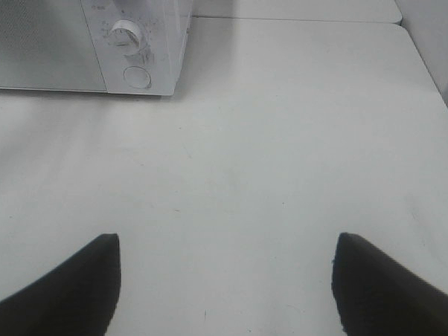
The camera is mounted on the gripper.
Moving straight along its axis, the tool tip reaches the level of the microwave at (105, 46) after 38.7cm.
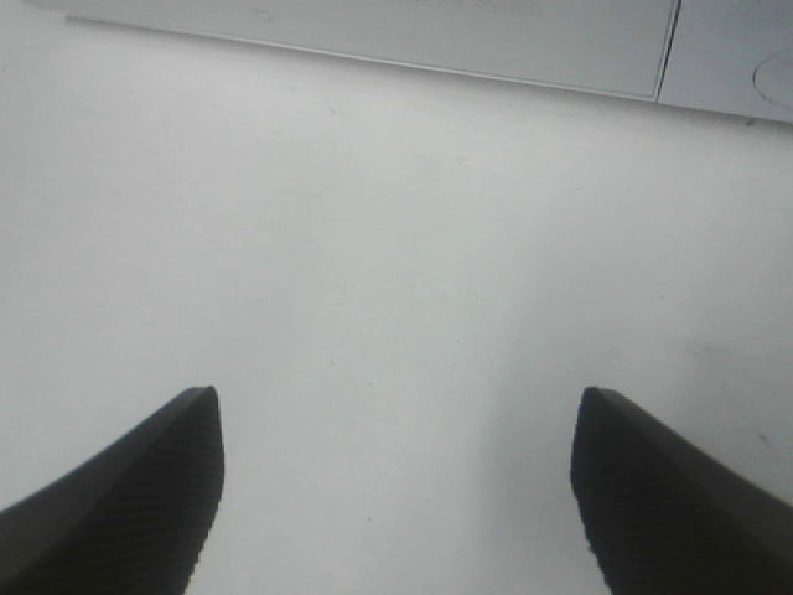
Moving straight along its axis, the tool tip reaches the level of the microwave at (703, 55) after 12.0cm.
